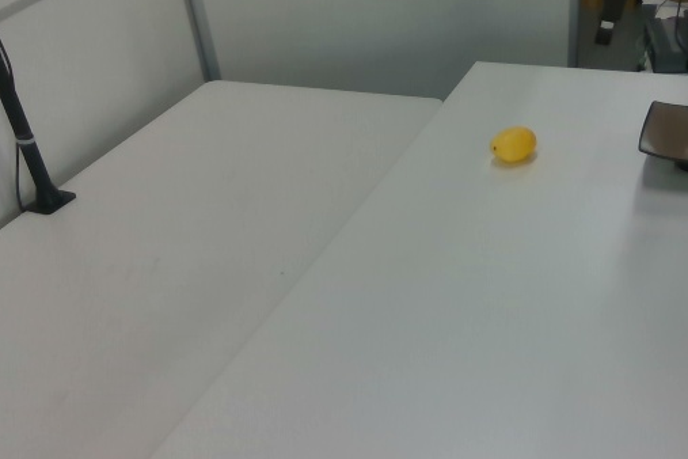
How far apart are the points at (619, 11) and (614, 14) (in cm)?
0.9
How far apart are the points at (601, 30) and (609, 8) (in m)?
0.100
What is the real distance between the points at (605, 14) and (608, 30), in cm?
3.3
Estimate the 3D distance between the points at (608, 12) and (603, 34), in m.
0.040
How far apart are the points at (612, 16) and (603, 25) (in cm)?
2.8
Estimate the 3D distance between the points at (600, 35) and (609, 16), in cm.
4.0
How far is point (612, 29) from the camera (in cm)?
115.1
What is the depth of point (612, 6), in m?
1.223
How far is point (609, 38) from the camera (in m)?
1.160
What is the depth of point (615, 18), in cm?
111.6
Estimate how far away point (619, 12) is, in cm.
111.1
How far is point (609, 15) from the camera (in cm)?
111.6
